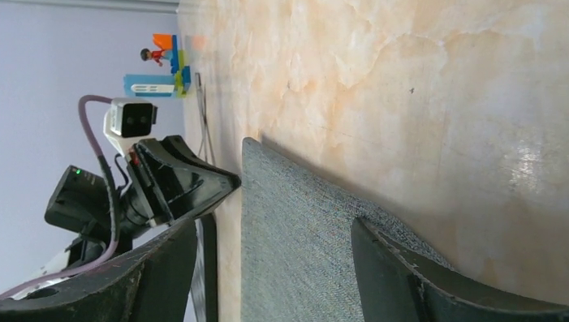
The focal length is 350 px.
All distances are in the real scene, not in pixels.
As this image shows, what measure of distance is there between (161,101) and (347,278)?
0.78 m

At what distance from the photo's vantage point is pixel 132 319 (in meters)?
0.08

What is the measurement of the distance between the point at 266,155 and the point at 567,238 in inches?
7.48

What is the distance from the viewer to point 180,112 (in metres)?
0.86

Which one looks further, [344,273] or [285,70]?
[285,70]

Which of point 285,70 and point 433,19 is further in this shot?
point 285,70

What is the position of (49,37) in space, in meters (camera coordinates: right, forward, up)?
(-0.502, 0.754, 0.264)

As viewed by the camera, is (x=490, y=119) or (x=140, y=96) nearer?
(x=490, y=119)

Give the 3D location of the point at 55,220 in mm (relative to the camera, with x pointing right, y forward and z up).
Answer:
(-269, 405, -69)

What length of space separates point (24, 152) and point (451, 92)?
90.5 cm

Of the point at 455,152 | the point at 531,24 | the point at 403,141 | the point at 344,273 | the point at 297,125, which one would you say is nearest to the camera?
the point at 531,24

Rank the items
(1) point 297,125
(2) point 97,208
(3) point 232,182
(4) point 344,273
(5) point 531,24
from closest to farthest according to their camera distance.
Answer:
(5) point 531,24, (4) point 344,273, (1) point 297,125, (3) point 232,182, (2) point 97,208

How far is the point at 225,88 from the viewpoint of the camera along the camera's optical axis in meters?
0.40

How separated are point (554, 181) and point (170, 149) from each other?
0.38m

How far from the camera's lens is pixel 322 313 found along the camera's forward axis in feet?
0.61

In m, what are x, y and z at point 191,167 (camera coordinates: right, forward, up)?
(-0.098, 0.369, -0.007)

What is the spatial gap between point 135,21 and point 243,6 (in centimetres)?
61.6

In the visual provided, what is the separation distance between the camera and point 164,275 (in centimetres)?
10.4

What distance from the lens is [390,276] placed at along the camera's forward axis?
9.7 centimetres

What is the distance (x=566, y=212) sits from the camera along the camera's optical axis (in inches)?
3.06

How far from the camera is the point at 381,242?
0.11 metres

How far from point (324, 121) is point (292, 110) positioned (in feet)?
0.14

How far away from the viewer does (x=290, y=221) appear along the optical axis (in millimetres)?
218
